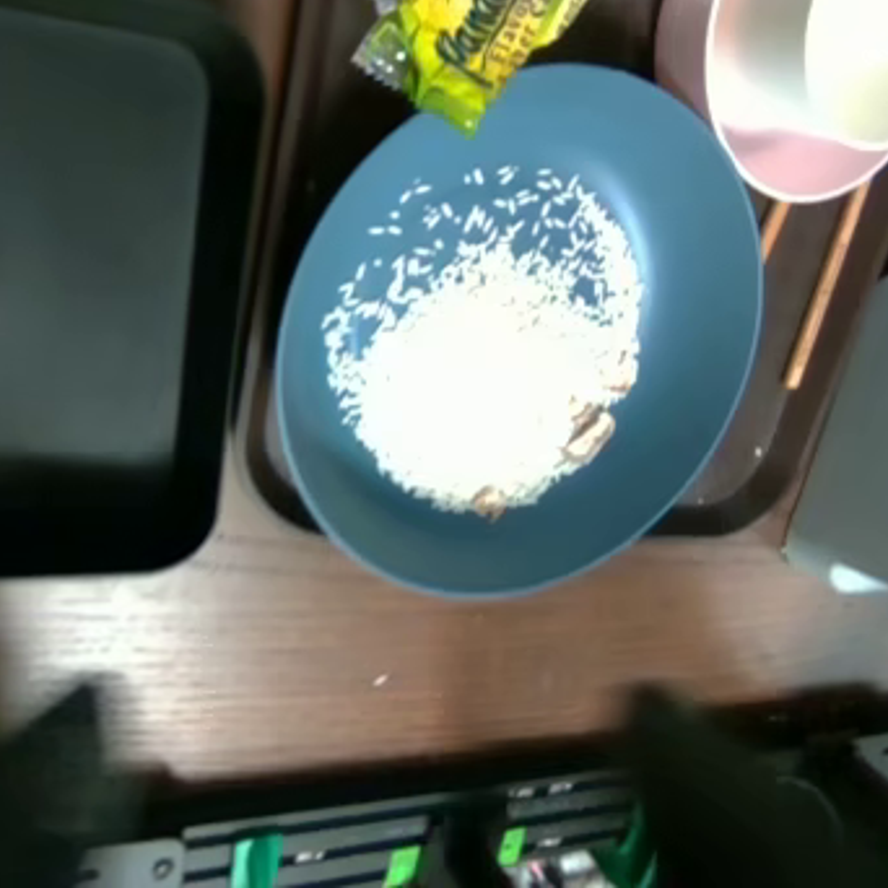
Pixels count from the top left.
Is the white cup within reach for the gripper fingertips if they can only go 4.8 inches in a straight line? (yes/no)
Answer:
No.
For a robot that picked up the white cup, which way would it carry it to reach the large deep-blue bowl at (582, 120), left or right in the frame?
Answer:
Left.
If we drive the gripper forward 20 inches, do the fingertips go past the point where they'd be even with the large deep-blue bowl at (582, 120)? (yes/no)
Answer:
Yes.
